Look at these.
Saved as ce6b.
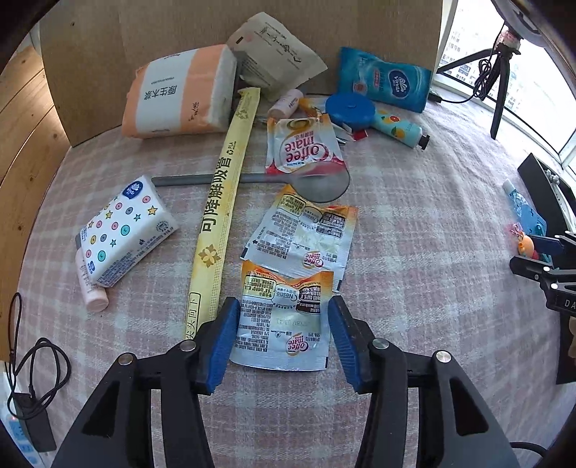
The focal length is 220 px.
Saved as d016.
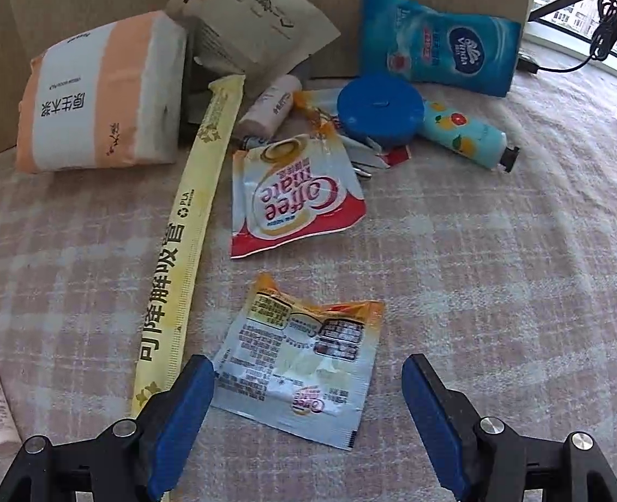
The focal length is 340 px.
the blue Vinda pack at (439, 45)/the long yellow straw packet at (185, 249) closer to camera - the long yellow straw packet
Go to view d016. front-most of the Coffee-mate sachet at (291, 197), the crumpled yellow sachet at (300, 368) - the crumpled yellow sachet
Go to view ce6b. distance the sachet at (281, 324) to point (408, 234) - 109 mm
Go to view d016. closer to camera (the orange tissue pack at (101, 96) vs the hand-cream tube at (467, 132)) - the orange tissue pack
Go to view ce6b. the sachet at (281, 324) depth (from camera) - 117 mm
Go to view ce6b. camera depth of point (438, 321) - 117 mm
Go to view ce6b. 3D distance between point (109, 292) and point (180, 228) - 78 mm
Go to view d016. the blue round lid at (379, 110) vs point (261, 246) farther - the blue round lid at (379, 110)
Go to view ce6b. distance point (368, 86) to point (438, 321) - 245 mm
